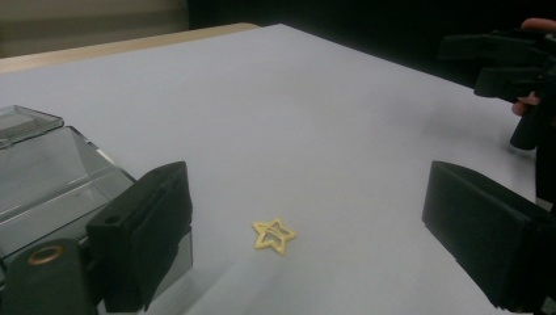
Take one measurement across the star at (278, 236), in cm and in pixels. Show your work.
Real span ≈ 2.7 cm
Opposite edges: (256, 239), (295, 235)
Span in pixels = √((295 − 256)² + (239 − 235)²) = 39 px
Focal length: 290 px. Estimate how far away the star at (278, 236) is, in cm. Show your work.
Depth = focal length × real span / span in pixels = 290 × 2.7 / 39 = 20.1 cm
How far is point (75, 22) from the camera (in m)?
1.185
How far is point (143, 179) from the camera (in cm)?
7.9
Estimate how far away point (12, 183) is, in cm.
17.8
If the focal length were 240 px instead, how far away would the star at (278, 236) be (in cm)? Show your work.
Depth = focal length × real span / span in pixels = 240 × 2.7 / 39 = 16.6 cm
